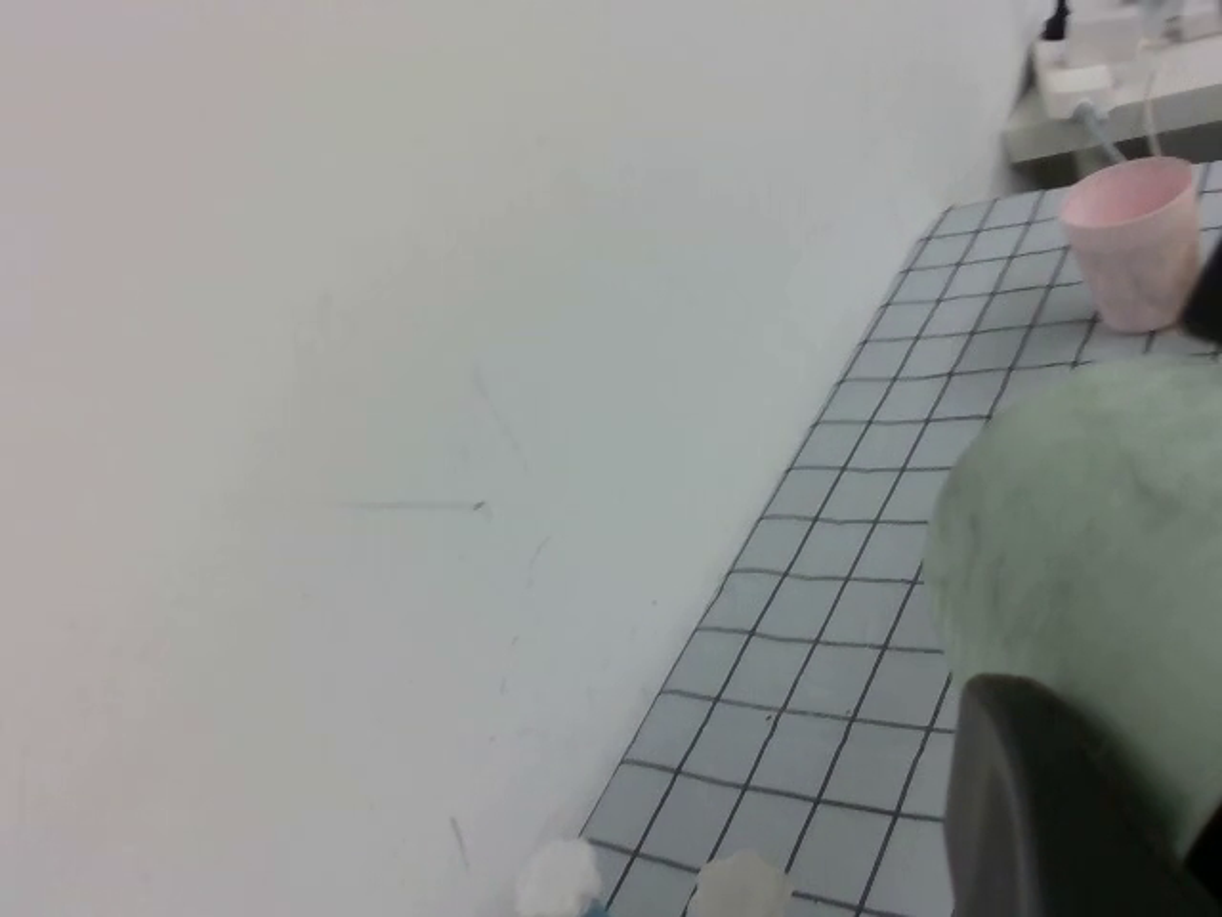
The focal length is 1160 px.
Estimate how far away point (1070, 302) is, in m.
0.892
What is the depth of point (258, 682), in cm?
47.9
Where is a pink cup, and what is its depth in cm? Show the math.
Pixel: (1131, 214)
Edge pixels: (1121, 164), (1147, 332)
Apparent span = sqrt((1147 - 1121)^2 + (332 - 164)^2) = 170 px
Actual span: about 12.2 cm
Distance = focal length * actual span / apparent span = 1160 * 12.2 / 170 = 83.2 cm
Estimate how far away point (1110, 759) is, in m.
0.095
